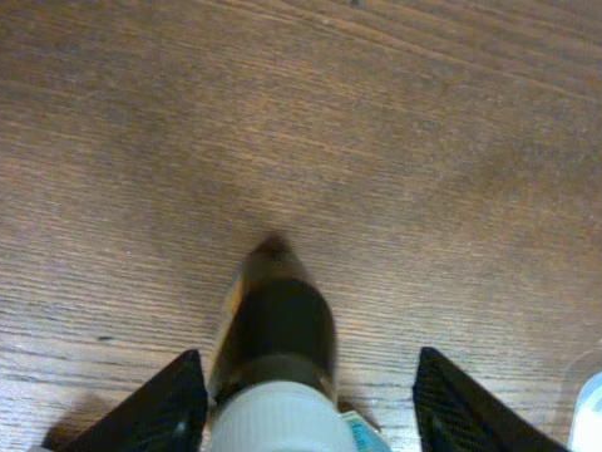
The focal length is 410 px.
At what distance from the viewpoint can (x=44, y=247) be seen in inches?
6.52

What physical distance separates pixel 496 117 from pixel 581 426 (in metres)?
0.161

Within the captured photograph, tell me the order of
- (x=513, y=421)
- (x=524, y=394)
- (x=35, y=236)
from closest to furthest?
(x=513, y=421) < (x=35, y=236) < (x=524, y=394)

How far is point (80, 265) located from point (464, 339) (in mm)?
172

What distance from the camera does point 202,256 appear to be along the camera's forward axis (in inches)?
6.77

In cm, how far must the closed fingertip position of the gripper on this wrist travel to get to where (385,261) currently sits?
9.4

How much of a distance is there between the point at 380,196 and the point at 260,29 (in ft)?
0.276

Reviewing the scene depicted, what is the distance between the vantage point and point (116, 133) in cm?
16.3

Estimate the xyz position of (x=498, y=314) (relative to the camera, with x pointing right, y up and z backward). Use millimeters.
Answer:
(93, -42, -188)

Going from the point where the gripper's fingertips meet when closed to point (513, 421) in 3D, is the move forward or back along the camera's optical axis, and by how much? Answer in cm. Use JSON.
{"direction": "back", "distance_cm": 3.4}

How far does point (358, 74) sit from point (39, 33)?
0.124 m

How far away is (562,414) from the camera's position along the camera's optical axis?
0.651 ft

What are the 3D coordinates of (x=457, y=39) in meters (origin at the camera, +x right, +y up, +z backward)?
(0.066, 0.079, -0.170)

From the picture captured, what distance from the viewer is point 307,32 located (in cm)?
16.5

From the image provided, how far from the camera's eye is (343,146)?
17.2 cm

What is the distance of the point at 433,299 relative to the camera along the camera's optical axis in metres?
0.184

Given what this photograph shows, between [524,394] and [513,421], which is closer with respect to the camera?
[513,421]

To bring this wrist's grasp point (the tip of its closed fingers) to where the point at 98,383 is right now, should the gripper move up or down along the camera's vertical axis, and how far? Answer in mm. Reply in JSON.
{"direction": "down", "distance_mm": 33}

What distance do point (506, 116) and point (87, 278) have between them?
0.628ft

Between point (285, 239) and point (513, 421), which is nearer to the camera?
point (513, 421)

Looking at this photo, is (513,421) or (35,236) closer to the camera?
(513,421)

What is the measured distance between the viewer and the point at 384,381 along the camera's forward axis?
18.7cm

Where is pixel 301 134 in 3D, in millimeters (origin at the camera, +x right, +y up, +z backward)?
(0, 38, -169)

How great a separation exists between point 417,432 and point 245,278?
0.367ft

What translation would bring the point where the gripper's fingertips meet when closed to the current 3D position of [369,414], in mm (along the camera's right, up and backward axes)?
(30, -54, -93)

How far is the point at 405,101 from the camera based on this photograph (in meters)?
0.172

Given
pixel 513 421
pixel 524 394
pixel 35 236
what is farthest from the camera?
pixel 524 394
